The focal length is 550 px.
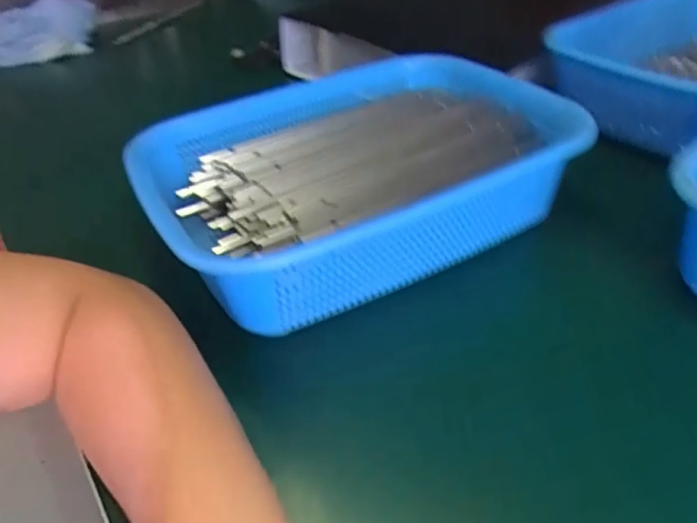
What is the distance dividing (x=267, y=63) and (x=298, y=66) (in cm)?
4.0

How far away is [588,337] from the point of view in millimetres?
379

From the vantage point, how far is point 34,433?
1.711 feet

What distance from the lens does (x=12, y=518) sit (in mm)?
527

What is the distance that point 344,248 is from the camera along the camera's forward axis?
0.942ft

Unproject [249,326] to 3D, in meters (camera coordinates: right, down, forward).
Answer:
(-0.059, 0.039, 0.324)

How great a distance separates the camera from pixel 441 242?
0.331m

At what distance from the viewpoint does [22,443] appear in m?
0.528

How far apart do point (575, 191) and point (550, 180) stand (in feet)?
0.246

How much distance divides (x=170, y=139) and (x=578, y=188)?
305 millimetres

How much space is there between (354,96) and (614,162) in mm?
210

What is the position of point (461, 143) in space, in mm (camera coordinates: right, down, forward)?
(80, -84, 388)

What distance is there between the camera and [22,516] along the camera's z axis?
53.1 centimetres

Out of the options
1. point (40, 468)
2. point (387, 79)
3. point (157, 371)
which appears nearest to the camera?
point (157, 371)

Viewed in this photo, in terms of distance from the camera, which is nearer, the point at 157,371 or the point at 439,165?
the point at 157,371

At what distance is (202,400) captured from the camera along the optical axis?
0.795 feet

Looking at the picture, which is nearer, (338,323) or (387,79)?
(338,323)

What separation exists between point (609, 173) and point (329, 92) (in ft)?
0.743

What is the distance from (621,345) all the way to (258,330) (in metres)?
0.246

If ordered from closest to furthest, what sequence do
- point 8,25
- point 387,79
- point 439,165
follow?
point 439,165 → point 387,79 → point 8,25

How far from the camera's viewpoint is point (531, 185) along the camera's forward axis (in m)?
0.336

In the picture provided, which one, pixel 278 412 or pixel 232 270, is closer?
pixel 232 270

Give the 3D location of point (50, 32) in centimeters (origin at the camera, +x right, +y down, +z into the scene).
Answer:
(-35.8, -27.4, 65.6)
